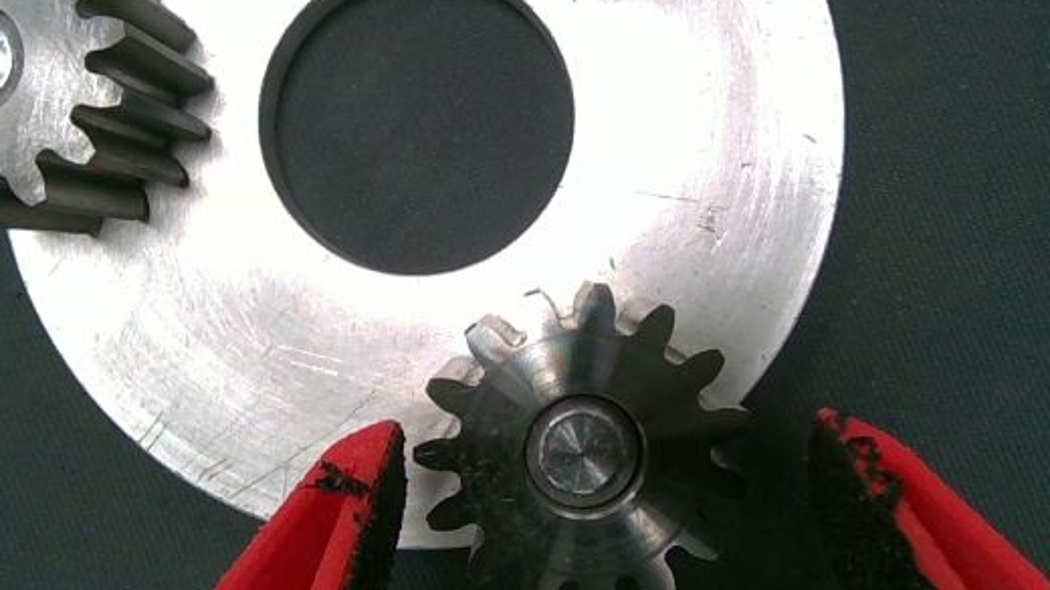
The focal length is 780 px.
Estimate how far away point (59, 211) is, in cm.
10.6
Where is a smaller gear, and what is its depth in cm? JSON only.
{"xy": [580, 453], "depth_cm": 9.4}
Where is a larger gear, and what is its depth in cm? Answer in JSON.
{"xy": [41, 75], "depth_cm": 10.1}
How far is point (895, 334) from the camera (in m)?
0.13
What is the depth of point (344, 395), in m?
0.13
